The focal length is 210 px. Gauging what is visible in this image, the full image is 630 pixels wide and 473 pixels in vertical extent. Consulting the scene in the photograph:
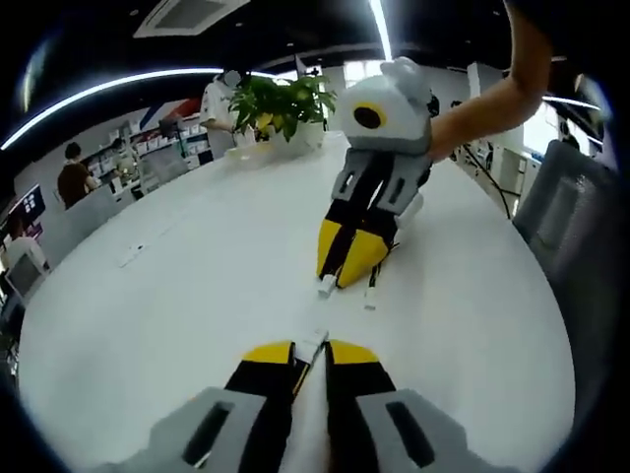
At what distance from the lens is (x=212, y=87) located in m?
1.001

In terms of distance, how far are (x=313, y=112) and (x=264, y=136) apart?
184 mm

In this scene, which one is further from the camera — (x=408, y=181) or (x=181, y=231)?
(x=181, y=231)

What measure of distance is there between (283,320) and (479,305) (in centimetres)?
16.1

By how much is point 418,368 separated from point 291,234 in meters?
0.194

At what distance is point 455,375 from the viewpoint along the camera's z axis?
0.087 meters

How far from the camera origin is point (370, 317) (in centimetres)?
13.9

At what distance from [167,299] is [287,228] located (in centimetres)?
16.7

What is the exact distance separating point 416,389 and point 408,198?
0.136 metres

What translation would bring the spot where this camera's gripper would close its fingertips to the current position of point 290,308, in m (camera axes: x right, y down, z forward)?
(-0.014, -0.001, 0.030)

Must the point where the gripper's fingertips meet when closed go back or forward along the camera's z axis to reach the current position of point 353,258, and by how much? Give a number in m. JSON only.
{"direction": "forward", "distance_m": 0.034}

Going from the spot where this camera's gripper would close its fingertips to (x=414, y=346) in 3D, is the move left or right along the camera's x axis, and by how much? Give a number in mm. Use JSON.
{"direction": "right", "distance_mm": 70}

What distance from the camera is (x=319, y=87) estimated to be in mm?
538

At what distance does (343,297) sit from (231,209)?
0.866ft

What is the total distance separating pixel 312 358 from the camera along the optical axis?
11.3 centimetres

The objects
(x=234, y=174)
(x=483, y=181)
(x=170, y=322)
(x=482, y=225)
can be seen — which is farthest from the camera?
(x=483, y=181)

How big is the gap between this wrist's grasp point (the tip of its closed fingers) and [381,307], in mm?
58

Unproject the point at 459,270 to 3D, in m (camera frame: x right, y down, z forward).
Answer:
(0.140, 0.024, 0.160)

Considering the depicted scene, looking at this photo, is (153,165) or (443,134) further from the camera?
(153,165)

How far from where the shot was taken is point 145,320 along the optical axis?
146mm

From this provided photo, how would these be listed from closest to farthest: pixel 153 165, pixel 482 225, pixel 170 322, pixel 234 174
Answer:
1. pixel 170 322
2. pixel 482 225
3. pixel 234 174
4. pixel 153 165

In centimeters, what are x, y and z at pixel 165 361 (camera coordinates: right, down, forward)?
(-11.5, 9.1, 11.3)

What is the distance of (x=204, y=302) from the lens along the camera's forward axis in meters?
0.166

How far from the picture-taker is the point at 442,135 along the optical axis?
6.42 inches

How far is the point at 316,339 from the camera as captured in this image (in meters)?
0.124

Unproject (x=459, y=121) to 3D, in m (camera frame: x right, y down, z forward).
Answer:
(0.162, -0.136, 0.154)

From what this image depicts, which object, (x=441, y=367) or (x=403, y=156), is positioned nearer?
(x=441, y=367)
